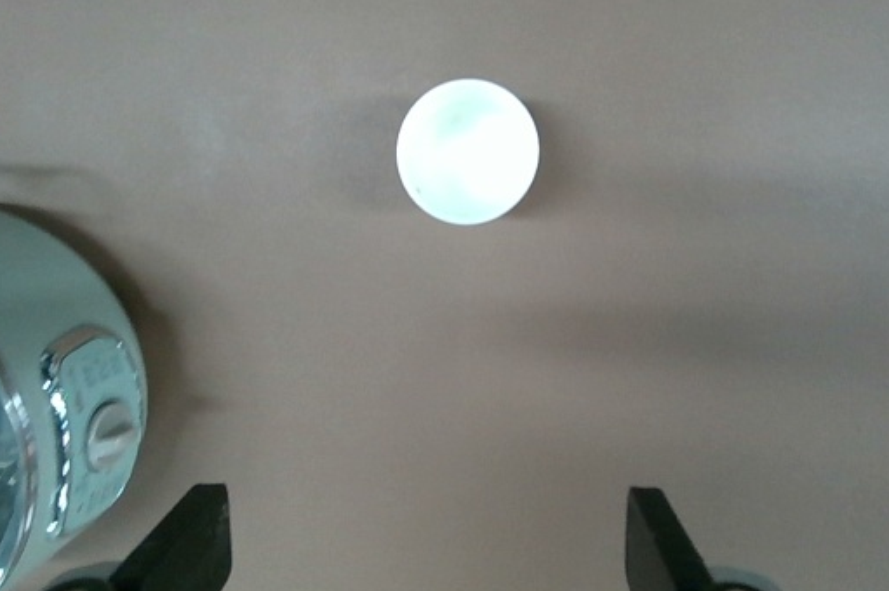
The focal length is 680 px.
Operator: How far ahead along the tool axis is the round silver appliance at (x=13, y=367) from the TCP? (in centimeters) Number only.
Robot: 18
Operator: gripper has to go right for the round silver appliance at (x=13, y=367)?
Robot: No
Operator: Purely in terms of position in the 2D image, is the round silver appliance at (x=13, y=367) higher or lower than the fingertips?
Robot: Higher
